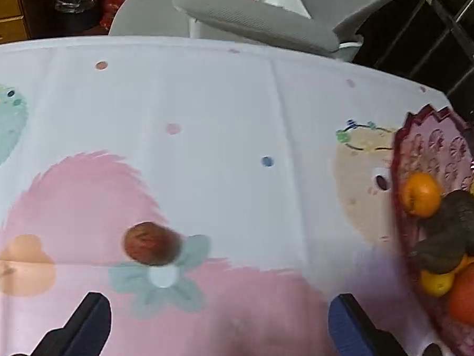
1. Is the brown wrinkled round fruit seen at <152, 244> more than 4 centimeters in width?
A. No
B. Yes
A
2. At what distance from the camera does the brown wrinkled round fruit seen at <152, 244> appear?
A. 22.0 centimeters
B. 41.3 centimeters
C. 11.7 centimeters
A
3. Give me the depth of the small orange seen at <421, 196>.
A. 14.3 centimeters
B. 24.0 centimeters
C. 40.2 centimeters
B
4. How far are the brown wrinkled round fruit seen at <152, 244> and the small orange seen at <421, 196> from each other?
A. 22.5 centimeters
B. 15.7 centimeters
A
